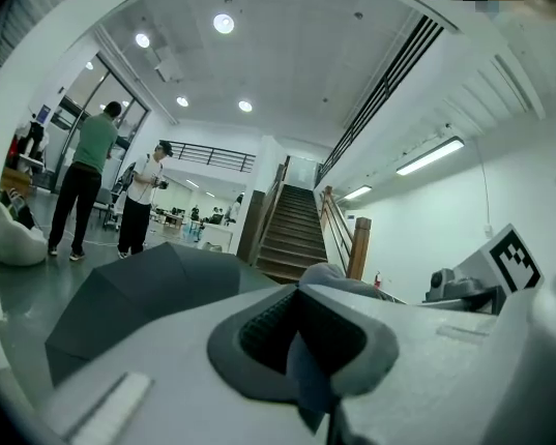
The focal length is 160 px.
Input: between the spot at <269, 217> and the spot at <237, 241> which is further from camera
Output: spot at <269, 217>
Input: Depth to the spot at <416, 253>, please. Report lengths in cm.
Output: 203
Input: Depth to the spot at <278, 262>, please. Report lengths in cm.
Output: 236
Input: Straight-line distance, the spot at <278, 262> to the spot at <416, 253>, in cm?
Output: 232
